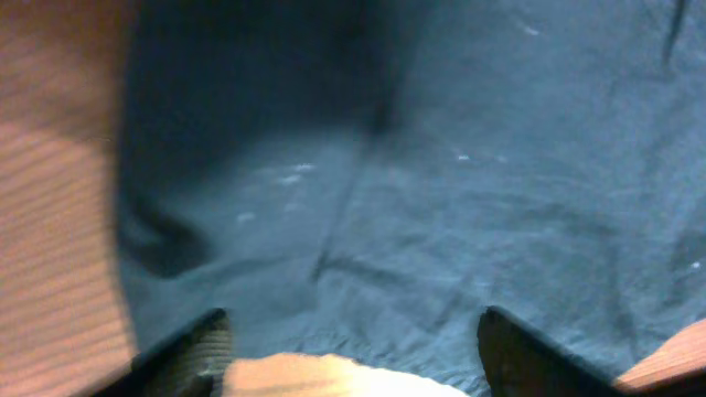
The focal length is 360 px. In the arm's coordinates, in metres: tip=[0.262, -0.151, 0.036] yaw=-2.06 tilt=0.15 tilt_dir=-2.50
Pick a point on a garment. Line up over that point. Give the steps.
Garment: pixel (408, 161)
Spot straight below the gripper: (337, 228)
Error right in the picture ≈ 0.025 m
Error up in the picture ≈ 0.026 m
Picture right, in the arm's axes = (cos(yaw), sin(yaw)) = (cos(-2.06), sin(-2.06)) = (-0.470, -0.883)
Picture up, in the arm's axes = (-sin(yaw), cos(yaw)) = (0.883, -0.470)
Move = error right * picture right + error up * picture up = 0.025 * (-0.470, -0.883) + 0.026 * (0.883, -0.470) = (0.011, -0.034) m
Goal = tip + move = (0.262, -0.151) + (0.011, -0.034) = (0.273, -0.185) m
Distance to move = sqrt(0.011^2 + (-0.034)^2) = 0.036 m
Lined up to begin with (within 0.02 m)? 0.036 >= 0.02, so no
